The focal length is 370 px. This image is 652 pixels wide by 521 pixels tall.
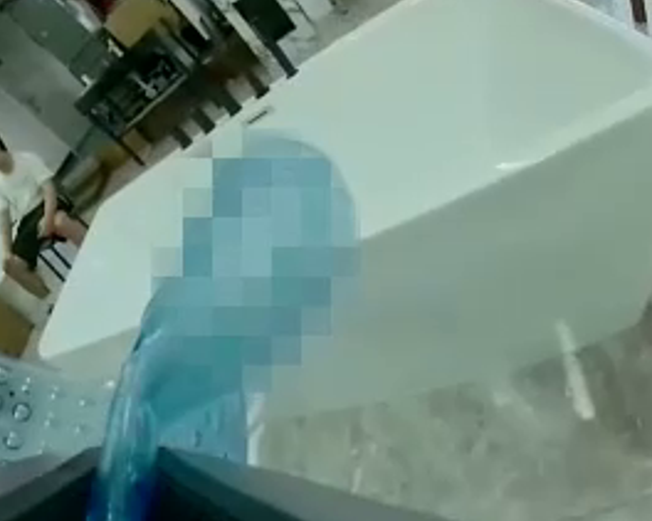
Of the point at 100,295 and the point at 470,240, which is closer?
the point at 470,240

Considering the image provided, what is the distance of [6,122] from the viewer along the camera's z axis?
3.764 m

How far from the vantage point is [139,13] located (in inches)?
115.69

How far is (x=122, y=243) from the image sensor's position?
3.745 ft

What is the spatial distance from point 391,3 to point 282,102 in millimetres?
2214

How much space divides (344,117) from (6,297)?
3.374 m

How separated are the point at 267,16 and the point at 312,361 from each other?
9.487ft

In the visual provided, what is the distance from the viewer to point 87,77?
3255 mm

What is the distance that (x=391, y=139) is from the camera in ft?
2.606

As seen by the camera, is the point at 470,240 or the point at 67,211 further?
the point at 67,211

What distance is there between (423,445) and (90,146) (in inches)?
213.82

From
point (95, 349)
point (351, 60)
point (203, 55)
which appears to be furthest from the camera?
point (203, 55)

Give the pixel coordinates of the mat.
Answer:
[134, 517]

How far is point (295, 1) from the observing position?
109.93 inches

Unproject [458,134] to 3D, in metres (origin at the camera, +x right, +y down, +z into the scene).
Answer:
(0.243, -0.216, 0.707)

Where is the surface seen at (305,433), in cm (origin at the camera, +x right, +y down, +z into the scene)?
(-3.5, 53.5, 116.0)

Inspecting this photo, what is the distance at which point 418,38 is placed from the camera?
38.25 inches

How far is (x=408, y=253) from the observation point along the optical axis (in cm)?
69.5
